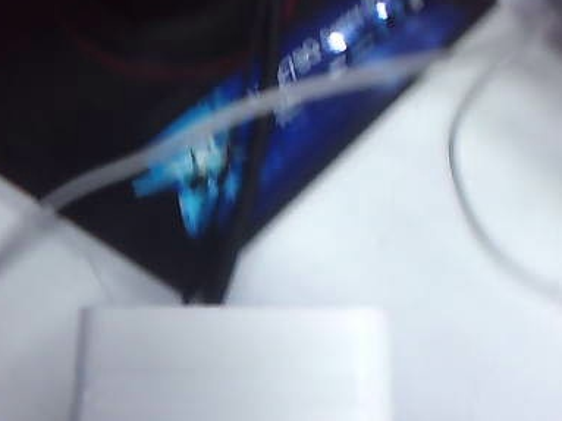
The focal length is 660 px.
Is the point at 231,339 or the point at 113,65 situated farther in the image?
the point at 113,65

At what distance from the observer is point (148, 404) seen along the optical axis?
3.40 inches

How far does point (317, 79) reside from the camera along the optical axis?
1.073 feet

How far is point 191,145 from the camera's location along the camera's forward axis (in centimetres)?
29.7

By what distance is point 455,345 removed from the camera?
27.1 cm

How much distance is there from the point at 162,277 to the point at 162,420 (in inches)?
7.34

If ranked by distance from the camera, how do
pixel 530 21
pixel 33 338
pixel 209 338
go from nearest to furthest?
pixel 209 338
pixel 33 338
pixel 530 21

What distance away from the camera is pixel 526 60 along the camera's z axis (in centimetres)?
35.5

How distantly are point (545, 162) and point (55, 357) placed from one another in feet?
0.778

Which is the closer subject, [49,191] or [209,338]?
[209,338]

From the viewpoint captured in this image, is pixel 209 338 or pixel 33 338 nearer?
pixel 209 338

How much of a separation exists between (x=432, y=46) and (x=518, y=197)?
0.312 feet

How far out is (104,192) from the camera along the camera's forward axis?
284 mm

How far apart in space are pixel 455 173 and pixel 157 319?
0.248m

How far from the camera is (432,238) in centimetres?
29.6

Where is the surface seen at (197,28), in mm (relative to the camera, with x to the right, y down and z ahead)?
(-41, -89, 326)

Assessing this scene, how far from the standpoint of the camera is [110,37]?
1.047 ft

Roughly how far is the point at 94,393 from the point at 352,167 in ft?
0.776

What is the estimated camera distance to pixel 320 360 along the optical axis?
0.088m

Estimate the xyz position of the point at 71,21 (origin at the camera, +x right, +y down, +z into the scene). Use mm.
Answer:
(-100, -91, 320)

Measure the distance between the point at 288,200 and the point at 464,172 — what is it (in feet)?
0.288

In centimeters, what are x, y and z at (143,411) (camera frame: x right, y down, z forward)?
(-1.8, 2.6, 8.6)

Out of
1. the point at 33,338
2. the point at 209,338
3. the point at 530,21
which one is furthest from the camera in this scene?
the point at 530,21
